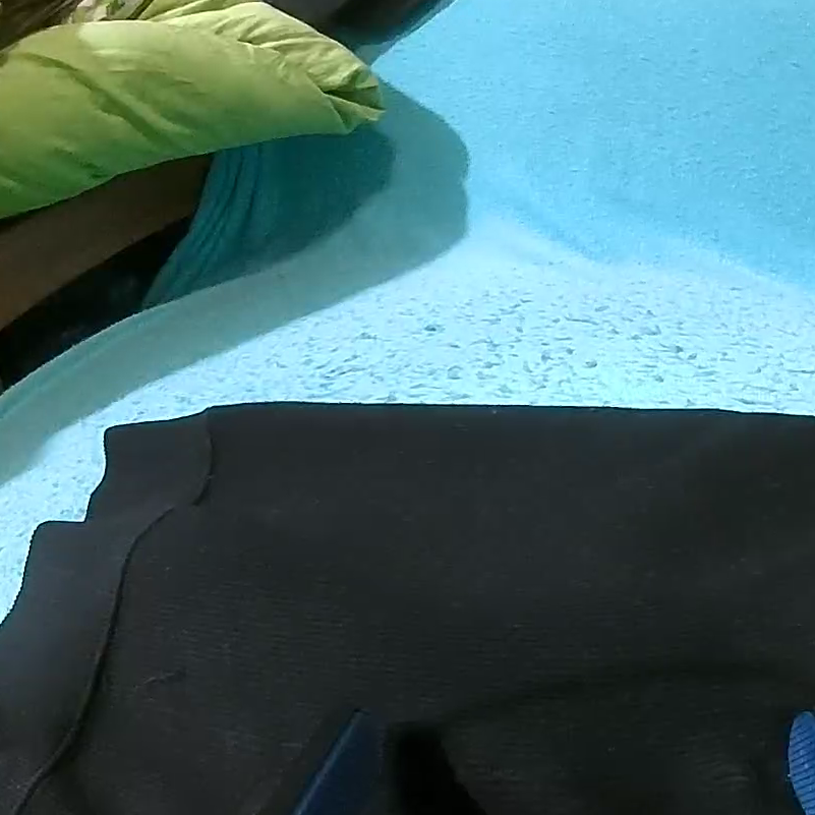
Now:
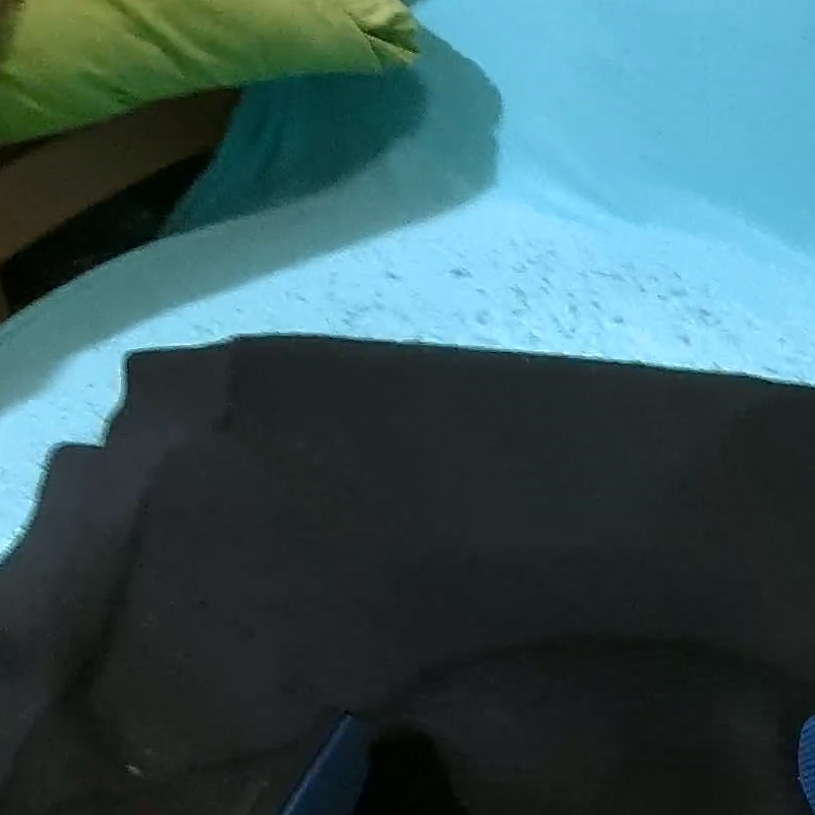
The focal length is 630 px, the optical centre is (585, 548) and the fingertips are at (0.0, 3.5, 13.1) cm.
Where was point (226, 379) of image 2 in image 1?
[205, 450]
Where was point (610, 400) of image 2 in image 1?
[580, 444]
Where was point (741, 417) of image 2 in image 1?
[713, 451]
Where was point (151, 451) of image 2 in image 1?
[132, 524]
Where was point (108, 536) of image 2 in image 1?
[93, 609]
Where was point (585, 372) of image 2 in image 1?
[555, 419]
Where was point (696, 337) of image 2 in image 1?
[669, 375]
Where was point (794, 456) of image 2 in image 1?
[761, 491]
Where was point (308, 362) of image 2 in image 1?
[285, 427]
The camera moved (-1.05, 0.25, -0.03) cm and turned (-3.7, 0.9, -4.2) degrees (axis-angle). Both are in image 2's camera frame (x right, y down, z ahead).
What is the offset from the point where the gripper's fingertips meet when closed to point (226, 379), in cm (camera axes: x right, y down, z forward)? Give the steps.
Same point in image 1: (205, 450)
Lens distortion: too large to triangulate
Depth ~ 19.2 cm
Right of the camera ~ -12.8 cm
Down from the camera ~ -6.0 cm
Offset = (right, down, depth) - fingertips = (-12.8, -6.0, 19.2) - (0.0, 3.5, 13.1) = (-12.8, -9.5, 6.1) cm
Would the fingertips close on that exact spot? no
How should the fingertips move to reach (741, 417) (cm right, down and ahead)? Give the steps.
Same point in image 1: (713, 451)
Lens distortion: too large to triangulate
Depth ~ 19.6 cm
Right of the camera ~ 5.0 cm
Down from the camera ~ -4.2 cm
Offset = (right, down, depth) - fingertips = (5.0, -4.2, 19.6) - (0.0, 3.5, 13.1) = (5.0, -7.7, 6.5) cm
Would the fingertips close on that exact spot? no
